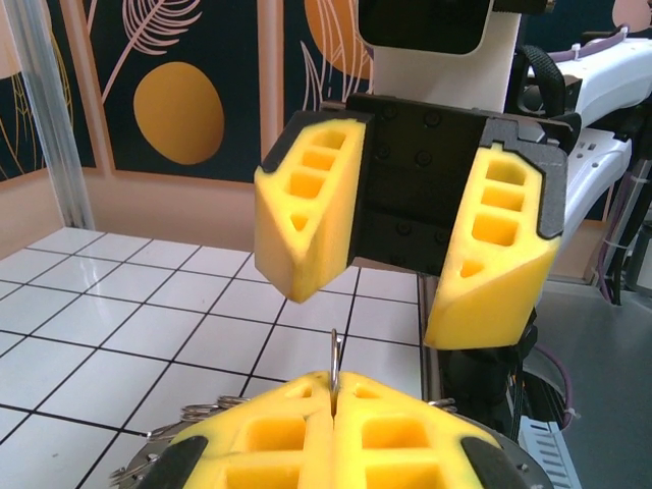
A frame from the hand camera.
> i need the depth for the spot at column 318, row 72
652 millimeters from the camera.
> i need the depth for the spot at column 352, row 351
518 millimeters from the camera.
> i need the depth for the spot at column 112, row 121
760 millimeters from the camera.
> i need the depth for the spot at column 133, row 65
706 millimeters from the camera.
